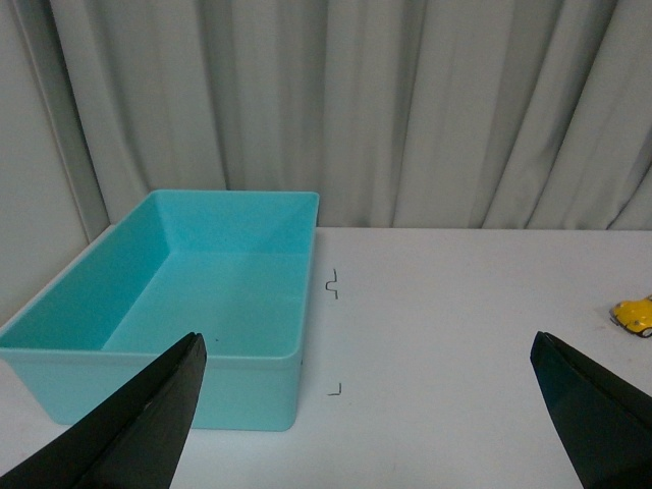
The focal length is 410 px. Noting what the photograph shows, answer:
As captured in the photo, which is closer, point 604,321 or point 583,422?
point 583,422

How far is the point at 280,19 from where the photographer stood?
0.499 metres

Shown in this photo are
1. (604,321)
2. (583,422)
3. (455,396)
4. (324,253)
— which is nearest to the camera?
(583,422)

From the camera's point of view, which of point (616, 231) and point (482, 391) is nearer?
point (482, 391)

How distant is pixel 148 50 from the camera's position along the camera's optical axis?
20.51 inches

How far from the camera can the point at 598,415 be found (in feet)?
0.260

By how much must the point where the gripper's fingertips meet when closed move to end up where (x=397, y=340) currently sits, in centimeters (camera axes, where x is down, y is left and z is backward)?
(8.2, -7.4, -36.3)

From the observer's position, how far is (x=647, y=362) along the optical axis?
0.445 metres

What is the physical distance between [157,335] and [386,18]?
1.525 feet

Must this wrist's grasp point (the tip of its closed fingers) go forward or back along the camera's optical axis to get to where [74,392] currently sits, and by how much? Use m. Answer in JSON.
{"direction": "forward", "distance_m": 0.229}

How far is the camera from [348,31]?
19.61 inches

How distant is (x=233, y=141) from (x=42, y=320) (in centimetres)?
33.9

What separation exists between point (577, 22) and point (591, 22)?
2.4 cm

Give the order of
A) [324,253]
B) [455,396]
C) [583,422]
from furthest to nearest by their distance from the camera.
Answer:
[324,253] > [455,396] > [583,422]

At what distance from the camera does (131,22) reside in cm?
50.4

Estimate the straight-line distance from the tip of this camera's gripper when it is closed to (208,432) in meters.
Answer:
0.316

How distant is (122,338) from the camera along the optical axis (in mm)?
456

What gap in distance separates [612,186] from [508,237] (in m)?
0.164

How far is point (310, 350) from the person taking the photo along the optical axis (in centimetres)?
44.7

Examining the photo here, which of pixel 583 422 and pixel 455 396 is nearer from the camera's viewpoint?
pixel 583 422

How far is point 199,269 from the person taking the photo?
0.580 m

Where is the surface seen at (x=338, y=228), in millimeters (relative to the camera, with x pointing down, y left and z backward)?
(-37, -22, -695)

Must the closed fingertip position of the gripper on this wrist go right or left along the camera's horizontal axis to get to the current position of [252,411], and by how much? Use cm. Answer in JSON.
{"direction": "left", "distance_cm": 7.2}

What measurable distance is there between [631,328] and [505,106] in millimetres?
327

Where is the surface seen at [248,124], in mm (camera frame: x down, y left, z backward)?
(-177, 109, -571)

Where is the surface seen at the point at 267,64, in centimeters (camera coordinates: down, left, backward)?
(-24.1, 7.6, -52.5)
